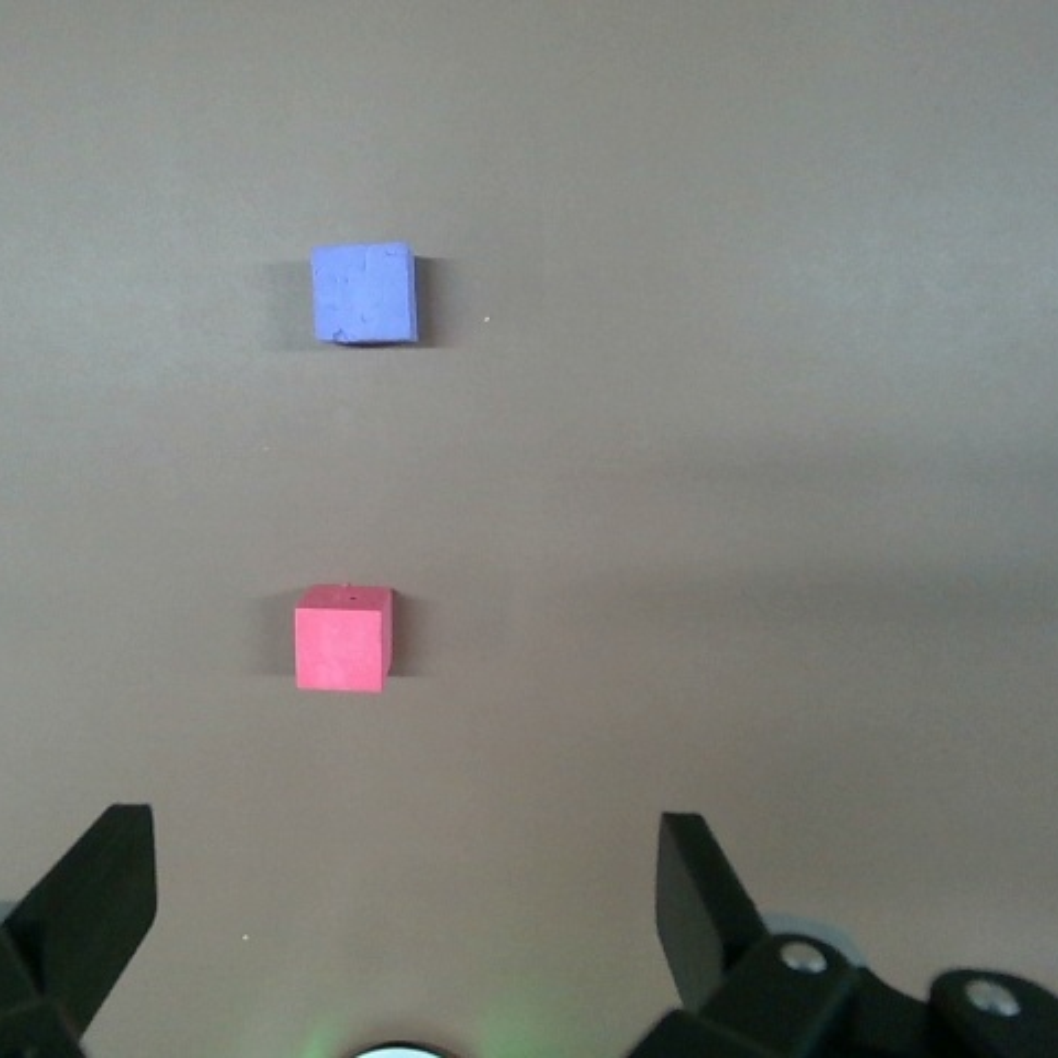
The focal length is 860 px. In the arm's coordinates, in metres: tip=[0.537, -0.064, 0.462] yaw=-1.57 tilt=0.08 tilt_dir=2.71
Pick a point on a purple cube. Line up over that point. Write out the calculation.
Purple cube: at (360, 294)
Spot straight below the gripper: (469, 521)
Offset right in the image ≈ -0.066 m
Offset up in the image ≈ 0.156 m
Image right, in the arm's axes = (cos(yaw), sin(yaw)) = (cos(-1.57), sin(-1.57)) = (0.001, -1.000)
Image up, in the arm's axes = (-sin(yaw), cos(yaw)) = (1.000, 0.001)
Move = offset right * image right + offset up * image up = -0.066 * (0.001, -1.000) + 0.156 * (1.000, 0.001) = (0.156, 0.066) m
Target = tip + move = (0.537, -0.064) + (0.156, 0.066) = (0.693, 0.002) m
Length of the move = sqrt(0.156^2 + 0.066^2) = 0.169 m
Lined up already (within 0.02 m)? 0.169 >= 0.02, so no
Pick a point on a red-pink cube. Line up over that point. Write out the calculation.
Red-pink cube: at (344, 640)
Spot straight below the gripper: (469, 521)
Offset right in the image ≈ -0.085 m
Offset up in the image ≈ -0.073 m
Image right, in the arm's axes = (cos(yaw), sin(yaw)) = (cos(-1.57), sin(-1.57)) = (0.001, -1.000)
Image up, in the arm's axes = (-sin(yaw), cos(yaw)) = (1.000, 0.001)
Move = offset right * image right + offset up * image up = -0.085 * (0.001, -1.000) + (-0.073) * (1.000, 0.001) = (-0.073, 0.085) m
Target = tip + move = (0.537, -0.064) + (-0.073, 0.085) = (0.464, 0.021) m
Length of the move = sqrt((-0.073)^2 + 0.085^2) = 0.112 m
Lined up already (within 0.02 m)? 0.112 >= 0.02, so no
